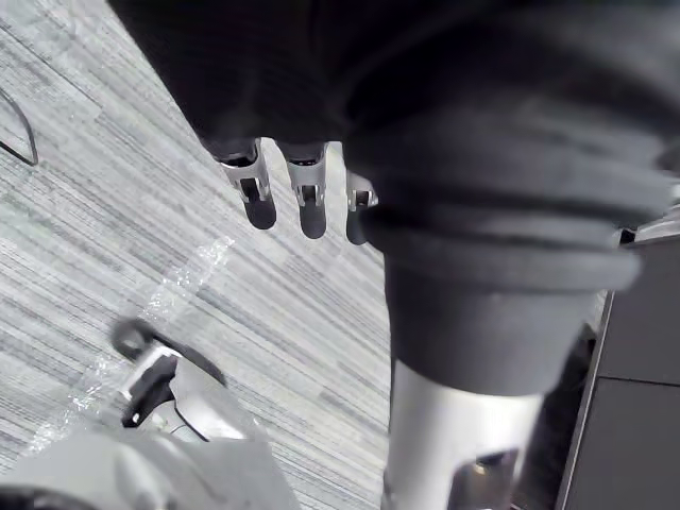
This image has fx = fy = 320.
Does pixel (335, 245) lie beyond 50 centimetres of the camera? Yes
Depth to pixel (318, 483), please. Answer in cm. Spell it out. Sixty-four centimetres
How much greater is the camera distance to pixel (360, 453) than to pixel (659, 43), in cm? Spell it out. Sixty-six centimetres
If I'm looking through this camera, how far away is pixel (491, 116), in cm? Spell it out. Four centimetres
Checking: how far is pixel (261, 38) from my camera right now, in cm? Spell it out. Six centimetres
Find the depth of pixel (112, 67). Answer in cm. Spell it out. Fifty centimetres
